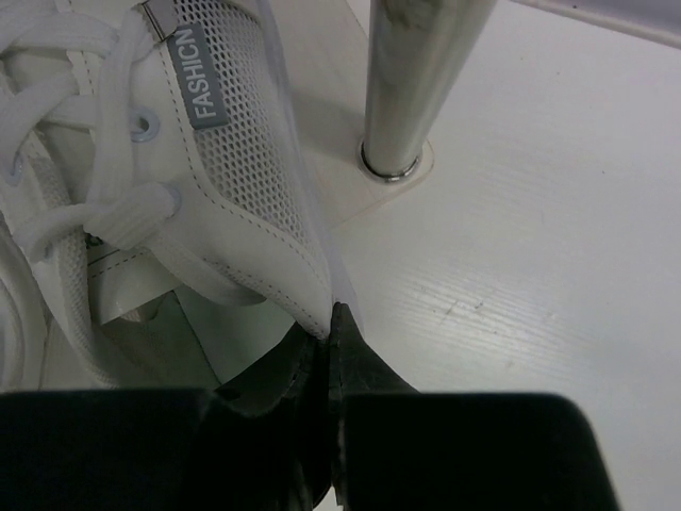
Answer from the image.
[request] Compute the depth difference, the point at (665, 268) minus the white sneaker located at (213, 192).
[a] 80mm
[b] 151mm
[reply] b
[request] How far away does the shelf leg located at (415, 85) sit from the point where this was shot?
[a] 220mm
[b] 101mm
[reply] b
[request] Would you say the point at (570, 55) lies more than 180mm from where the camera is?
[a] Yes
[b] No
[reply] a
